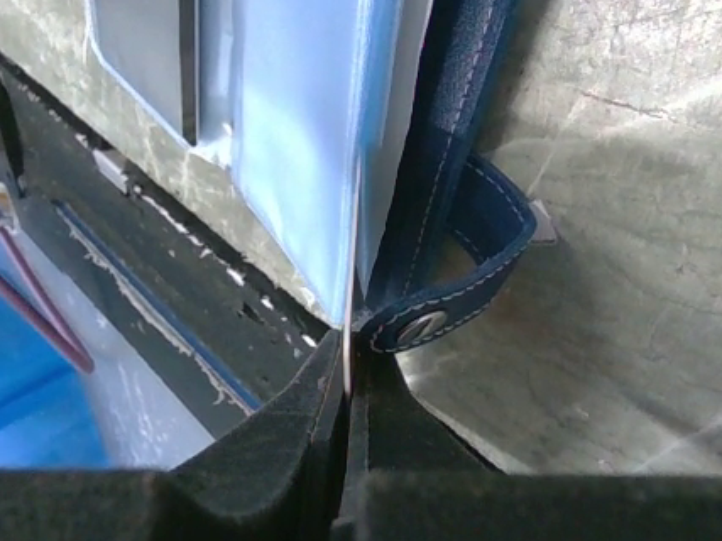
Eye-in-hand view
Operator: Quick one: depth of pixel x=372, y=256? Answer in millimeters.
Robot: 155 millimeters
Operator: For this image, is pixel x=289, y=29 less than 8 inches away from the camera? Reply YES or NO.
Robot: YES
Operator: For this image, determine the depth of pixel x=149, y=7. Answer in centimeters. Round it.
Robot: 19 centimeters
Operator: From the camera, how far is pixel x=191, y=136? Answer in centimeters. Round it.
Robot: 20 centimeters
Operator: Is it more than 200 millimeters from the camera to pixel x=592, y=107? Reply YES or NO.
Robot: NO
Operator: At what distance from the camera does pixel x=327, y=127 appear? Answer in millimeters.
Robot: 149 millimeters
